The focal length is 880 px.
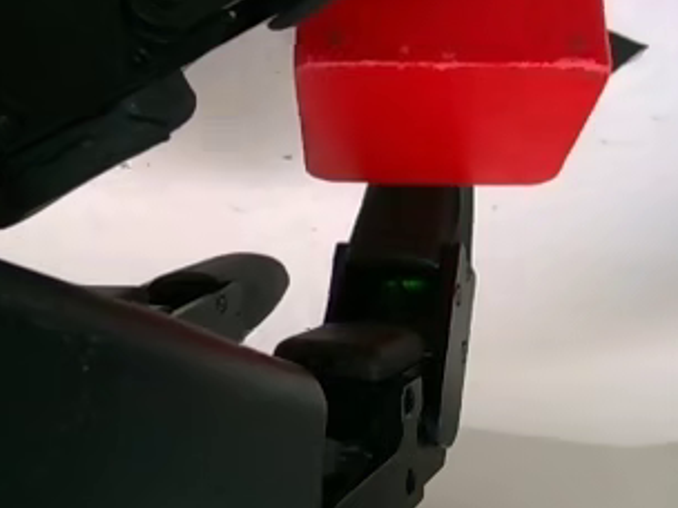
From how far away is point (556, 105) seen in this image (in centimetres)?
12.6

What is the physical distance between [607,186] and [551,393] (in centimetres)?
41.5

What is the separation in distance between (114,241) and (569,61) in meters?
0.282

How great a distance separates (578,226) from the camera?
0.337m

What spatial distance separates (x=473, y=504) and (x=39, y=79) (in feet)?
3.841

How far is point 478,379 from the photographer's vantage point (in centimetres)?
64.6

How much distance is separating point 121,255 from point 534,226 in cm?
17.7

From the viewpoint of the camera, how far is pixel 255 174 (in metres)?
0.293

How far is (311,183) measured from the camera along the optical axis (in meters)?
0.301

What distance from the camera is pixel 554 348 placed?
540mm

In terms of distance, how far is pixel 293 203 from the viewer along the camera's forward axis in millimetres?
319

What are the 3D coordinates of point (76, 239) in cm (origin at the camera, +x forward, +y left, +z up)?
(36.7, 11.2, 0.6)

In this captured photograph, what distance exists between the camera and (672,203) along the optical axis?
31.2 cm

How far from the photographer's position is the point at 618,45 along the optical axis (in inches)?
8.36

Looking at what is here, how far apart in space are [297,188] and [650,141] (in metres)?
0.113

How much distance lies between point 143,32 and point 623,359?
0.527m

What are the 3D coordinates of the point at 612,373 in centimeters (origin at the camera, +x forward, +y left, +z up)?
(60.8, -17.9, -7.7)

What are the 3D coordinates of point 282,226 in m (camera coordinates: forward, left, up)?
(0.344, 0.023, 0.011)
